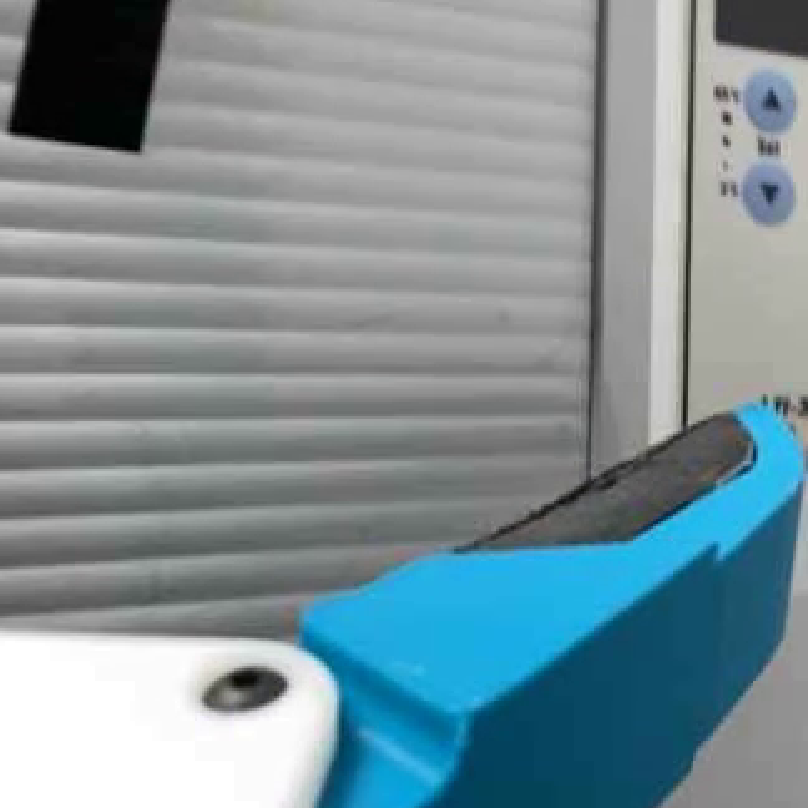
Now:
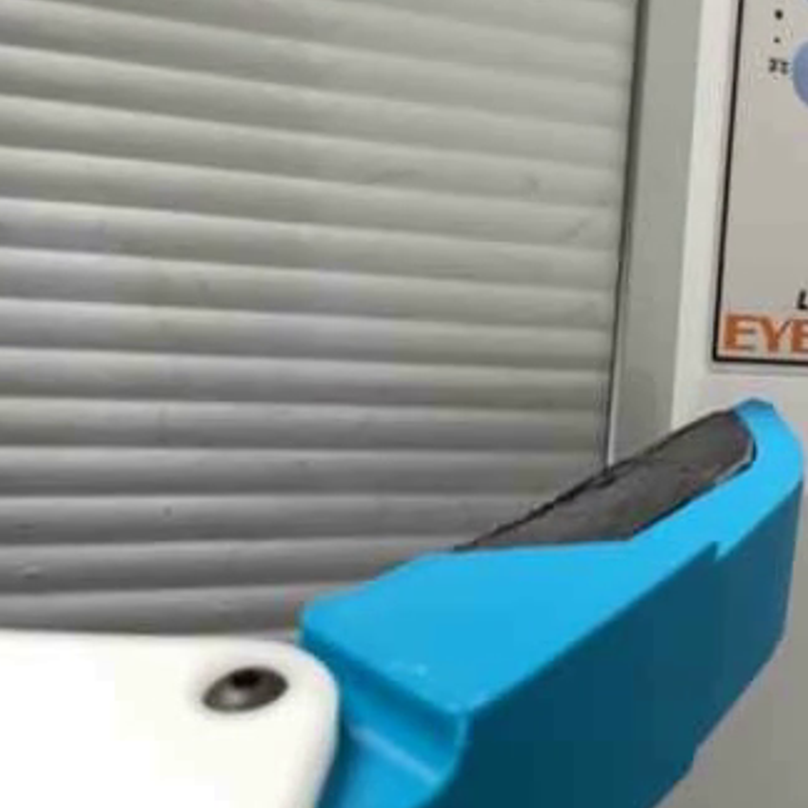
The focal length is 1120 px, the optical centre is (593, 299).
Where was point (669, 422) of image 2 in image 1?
hidden
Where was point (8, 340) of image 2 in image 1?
[5, 509]
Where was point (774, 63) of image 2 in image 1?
[724, 186]
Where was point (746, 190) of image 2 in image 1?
[704, 308]
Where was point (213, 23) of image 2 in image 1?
[194, 191]
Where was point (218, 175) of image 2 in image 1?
[203, 334]
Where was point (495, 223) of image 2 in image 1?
[469, 358]
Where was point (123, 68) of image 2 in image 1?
[109, 239]
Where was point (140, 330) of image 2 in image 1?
[133, 489]
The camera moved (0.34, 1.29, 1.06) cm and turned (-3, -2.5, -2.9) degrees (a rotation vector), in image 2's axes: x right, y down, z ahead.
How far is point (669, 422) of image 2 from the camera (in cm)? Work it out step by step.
In image 1: hidden, so can't triangulate
Estimated depth ~ 21.3 cm
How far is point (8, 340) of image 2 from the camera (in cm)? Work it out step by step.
In image 1: (5, 509)
Lens distortion: small
Without the rotation = (5, 509) rotated by (3, 2.5, 2.9) degrees = (62, 417)
Disparity in y = 417 - 340 = 77 px
Pixels from centre = 417 - 299 = 118 px
Depth = (focal length * move down - pixels from centre * move ahead) / disparity = (1120 * 1.29 - 118 * 1.06) / 77 = (1444.8 - 125.08) / 77 = 1319.72 / 77 = 17.1 cm
